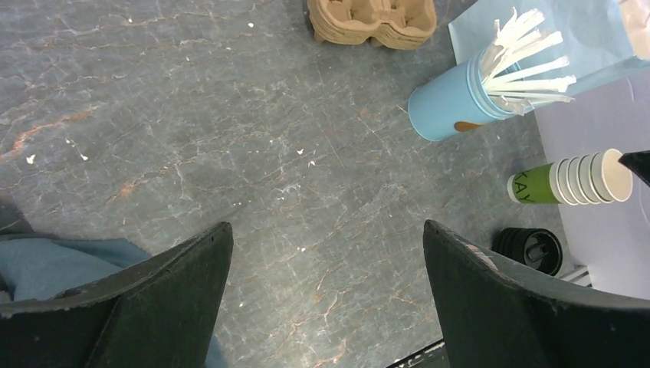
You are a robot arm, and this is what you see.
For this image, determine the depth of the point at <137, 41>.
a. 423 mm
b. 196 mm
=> a.
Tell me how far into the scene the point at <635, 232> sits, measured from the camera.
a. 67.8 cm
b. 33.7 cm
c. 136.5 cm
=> a.
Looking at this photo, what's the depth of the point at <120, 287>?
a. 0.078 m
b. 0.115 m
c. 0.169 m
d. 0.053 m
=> a.
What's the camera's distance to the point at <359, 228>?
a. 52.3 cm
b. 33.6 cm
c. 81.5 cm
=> a.
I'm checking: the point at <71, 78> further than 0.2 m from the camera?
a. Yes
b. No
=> a.
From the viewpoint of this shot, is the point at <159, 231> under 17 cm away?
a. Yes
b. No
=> b.
